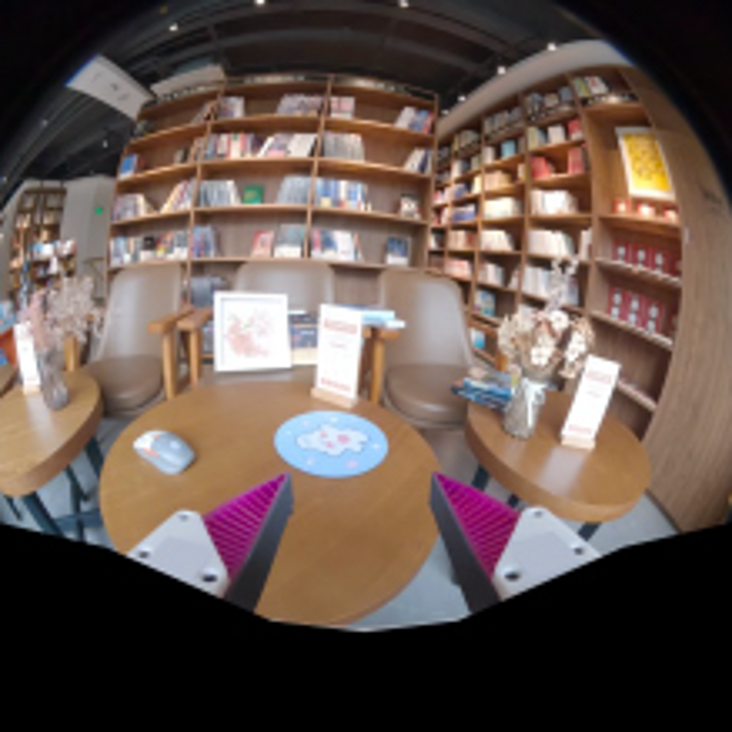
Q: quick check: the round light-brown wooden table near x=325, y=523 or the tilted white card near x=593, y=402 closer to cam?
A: round light-brown wooden table
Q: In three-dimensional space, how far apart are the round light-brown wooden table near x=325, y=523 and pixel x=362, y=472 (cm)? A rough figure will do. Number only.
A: 12
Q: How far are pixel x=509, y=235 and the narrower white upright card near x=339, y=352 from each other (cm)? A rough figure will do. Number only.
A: 271
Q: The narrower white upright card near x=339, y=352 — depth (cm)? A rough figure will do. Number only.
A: 63
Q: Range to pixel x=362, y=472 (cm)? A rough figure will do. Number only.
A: 44
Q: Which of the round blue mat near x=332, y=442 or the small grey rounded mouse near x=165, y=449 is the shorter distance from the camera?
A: small grey rounded mouse
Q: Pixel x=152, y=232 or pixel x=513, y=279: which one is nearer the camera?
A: pixel x=152, y=232
